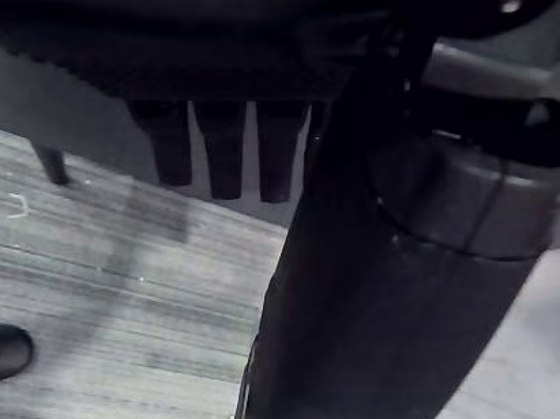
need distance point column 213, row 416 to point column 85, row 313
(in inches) Straight line: 9.6 in.
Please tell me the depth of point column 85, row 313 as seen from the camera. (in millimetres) 598 mm, roughly.
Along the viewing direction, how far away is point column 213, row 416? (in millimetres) Point column 213, row 416 sits about 631 mm away.
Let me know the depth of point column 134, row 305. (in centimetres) That's 62.4 cm.
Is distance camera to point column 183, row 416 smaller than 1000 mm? yes
